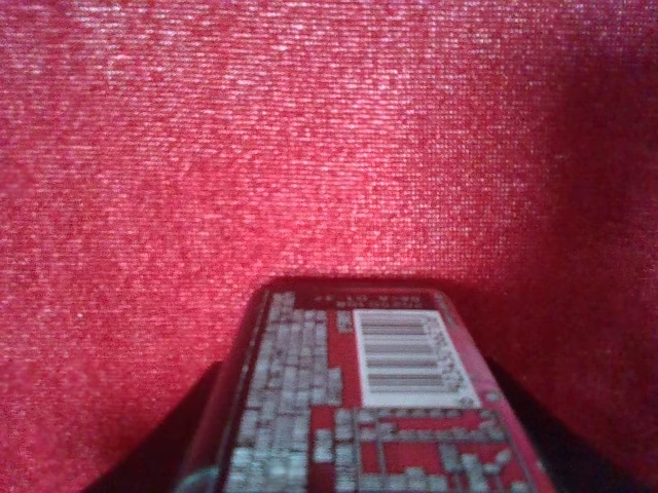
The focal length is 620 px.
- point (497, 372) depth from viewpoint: 4 inches
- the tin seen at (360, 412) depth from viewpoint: 3 inches
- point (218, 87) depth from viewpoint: 5 inches
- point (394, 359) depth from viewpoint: 4 inches
